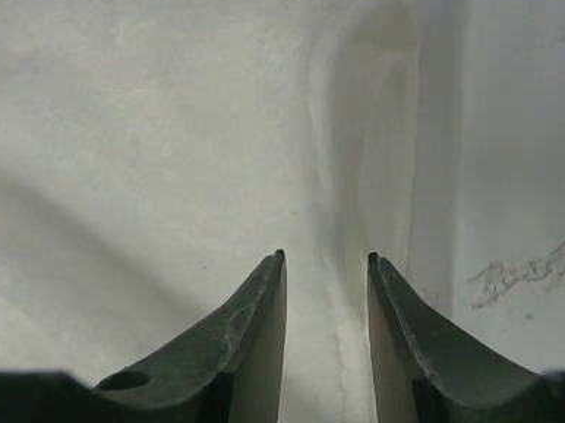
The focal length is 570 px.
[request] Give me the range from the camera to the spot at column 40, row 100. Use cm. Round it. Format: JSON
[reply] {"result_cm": 23}
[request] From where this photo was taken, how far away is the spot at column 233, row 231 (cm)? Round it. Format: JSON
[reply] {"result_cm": 20}
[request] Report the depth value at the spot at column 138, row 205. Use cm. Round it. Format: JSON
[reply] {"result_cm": 22}
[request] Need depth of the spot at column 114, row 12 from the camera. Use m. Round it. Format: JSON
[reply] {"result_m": 0.20}
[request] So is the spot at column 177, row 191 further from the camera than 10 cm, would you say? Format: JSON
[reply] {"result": true}
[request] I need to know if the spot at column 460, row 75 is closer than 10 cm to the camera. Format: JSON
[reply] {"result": false}
